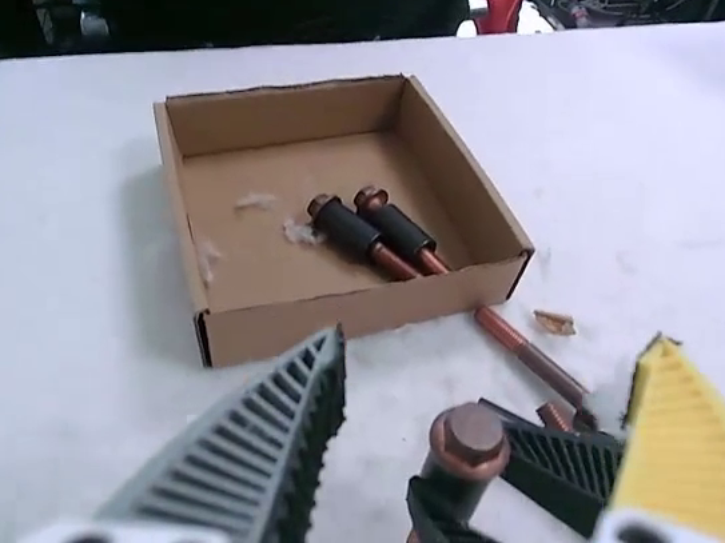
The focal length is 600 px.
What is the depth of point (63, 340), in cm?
28.1
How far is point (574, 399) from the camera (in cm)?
27.5
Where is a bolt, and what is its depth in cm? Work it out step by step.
Position in the image: (473, 426)
Opposite edges: (473, 403), (473, 464)
Size in pixels = 464 - 403 = 61 px
Real size ~ 1.6 cm
Depth = focal length * real size / size in pixels = 600 * 1.6 / 61 = 15.7 cm
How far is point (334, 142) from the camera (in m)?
0.406
